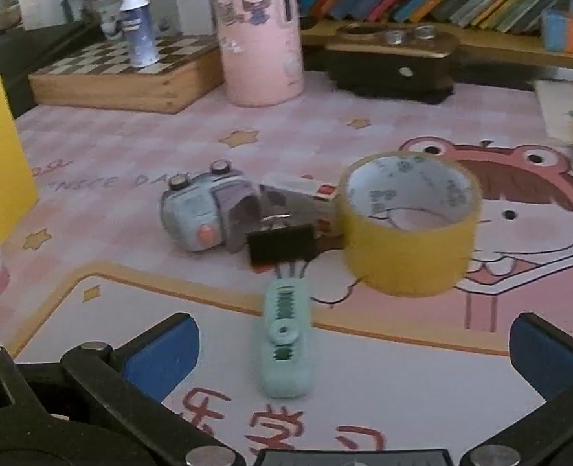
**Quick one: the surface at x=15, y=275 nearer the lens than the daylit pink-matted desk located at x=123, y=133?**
Yes

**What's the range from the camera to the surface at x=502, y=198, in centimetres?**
~31.4cm

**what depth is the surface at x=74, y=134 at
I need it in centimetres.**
~50.0cm

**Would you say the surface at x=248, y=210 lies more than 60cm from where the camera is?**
No

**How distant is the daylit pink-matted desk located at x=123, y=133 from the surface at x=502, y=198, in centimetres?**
~37.2cm

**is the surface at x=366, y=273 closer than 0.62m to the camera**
Yes

